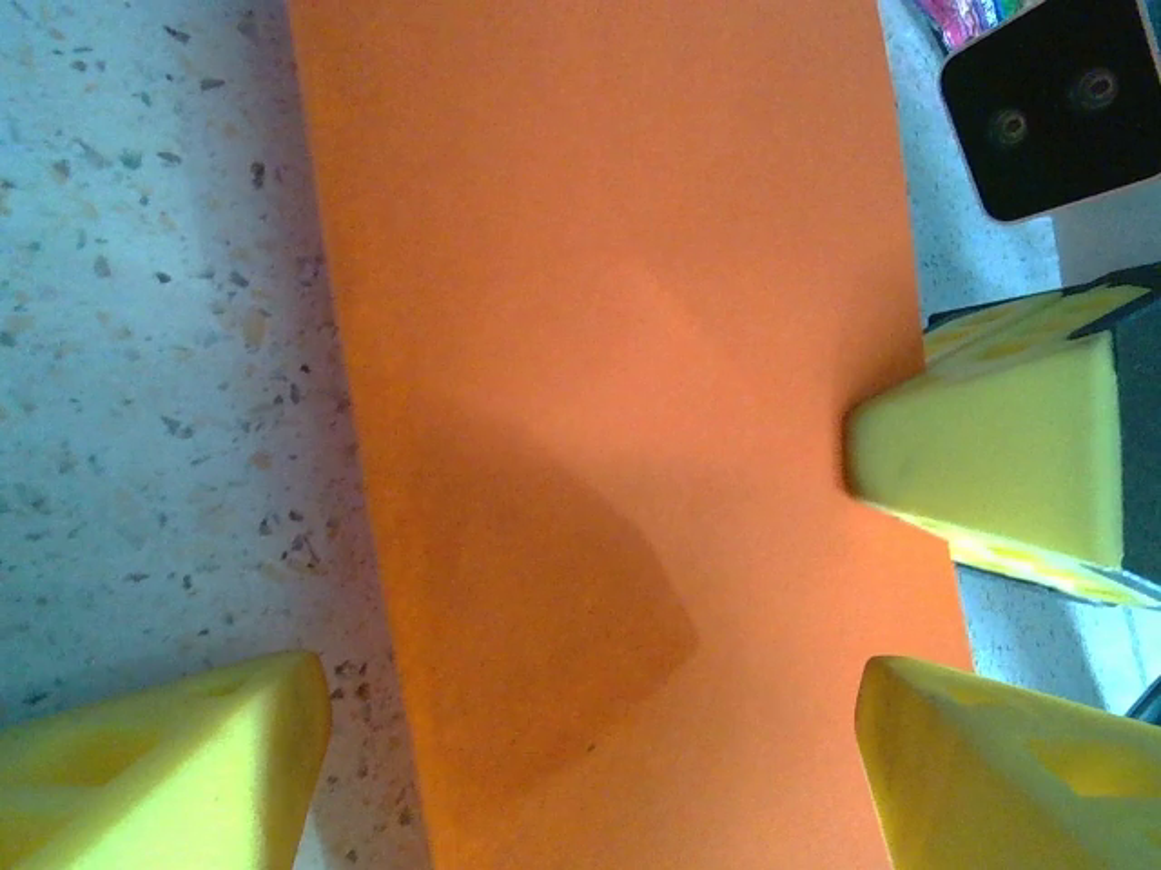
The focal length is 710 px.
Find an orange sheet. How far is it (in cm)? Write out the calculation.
Location: (619, 243)
Edges: (366, 463), (865, 395)
Apparent span = √((865 - 366)² + (463 - 395)²) = 504 px
Physical span ≈ 8.2 cm
Depth = focal length · physical span / apparent span = 710 · 8.2 / 504 = 11.6 cm
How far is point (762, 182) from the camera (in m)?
0.113
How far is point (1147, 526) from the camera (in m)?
0.102
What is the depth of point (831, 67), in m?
0.118
